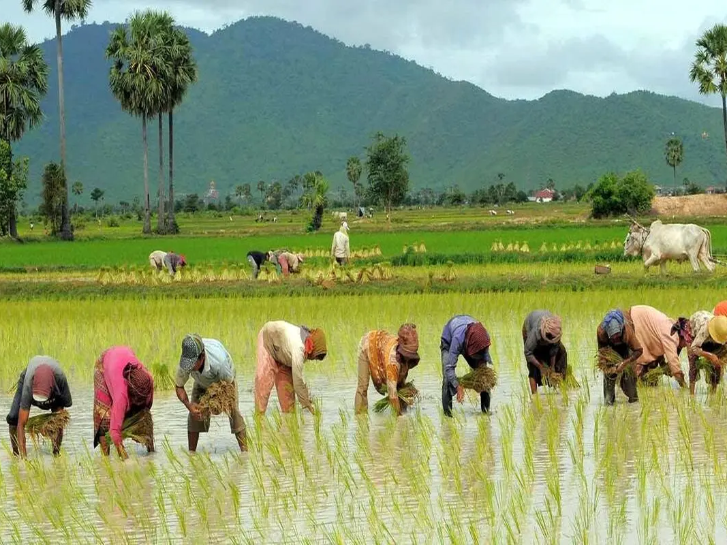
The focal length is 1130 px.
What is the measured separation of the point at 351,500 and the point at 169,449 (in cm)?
174

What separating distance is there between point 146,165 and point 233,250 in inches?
910

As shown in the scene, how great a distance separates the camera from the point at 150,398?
806 centimetres

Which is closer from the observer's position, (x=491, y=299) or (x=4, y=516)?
(x=4, y=516)

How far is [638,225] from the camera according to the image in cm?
2177

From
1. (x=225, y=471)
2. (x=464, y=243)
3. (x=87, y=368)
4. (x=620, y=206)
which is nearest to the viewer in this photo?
(x=225, y=471)

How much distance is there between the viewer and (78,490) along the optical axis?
724cm

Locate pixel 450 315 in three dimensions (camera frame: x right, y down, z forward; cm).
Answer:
(125, 62, 1631)

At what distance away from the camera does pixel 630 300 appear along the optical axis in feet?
56.0

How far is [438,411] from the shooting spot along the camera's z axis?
9670 millimetres

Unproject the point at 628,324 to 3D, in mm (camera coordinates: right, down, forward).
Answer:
(2238, 440, 9525)

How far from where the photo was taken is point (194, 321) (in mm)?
16007

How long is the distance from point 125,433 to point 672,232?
585 inches

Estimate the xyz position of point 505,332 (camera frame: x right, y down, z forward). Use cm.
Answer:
(182, 76, 1446)

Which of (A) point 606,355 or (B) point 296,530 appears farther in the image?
(A) point 606,355

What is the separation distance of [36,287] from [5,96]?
31.8m

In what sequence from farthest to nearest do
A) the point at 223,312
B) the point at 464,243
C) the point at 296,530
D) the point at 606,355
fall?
the point at 464,243
the point at 223,312
the point at 606,355
the point at 296,530

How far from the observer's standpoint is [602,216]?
53220 millimetres

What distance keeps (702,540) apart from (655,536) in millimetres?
236

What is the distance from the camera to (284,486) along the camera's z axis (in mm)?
7173

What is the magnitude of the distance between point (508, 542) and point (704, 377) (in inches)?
225

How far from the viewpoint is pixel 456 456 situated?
7.78 metres

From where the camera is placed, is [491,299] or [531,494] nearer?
[531,494]
